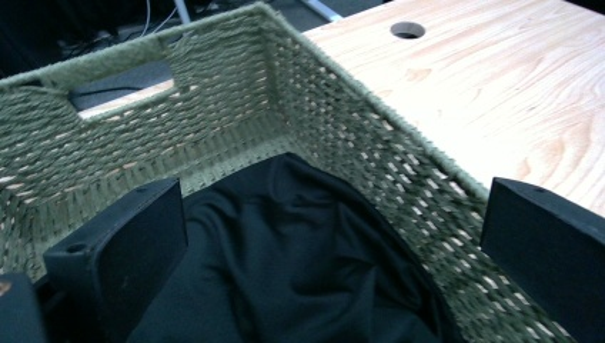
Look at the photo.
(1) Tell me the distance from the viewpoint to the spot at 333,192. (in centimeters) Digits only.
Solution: 33.3
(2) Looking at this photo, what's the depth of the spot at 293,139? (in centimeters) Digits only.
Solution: 38.4
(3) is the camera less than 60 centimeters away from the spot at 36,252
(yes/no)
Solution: Yes.
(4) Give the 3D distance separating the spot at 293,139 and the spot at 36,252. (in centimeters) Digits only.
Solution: 27.6
